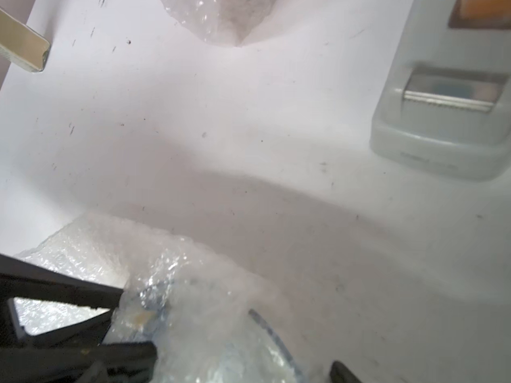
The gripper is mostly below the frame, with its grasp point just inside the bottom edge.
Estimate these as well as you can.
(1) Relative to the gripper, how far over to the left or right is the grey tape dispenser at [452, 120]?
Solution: About 8.0 centimetres to the right.
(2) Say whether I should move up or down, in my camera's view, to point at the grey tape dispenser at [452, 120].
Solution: Shift up.
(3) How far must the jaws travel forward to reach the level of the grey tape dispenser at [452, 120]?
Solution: It's 3.6 centimetres.
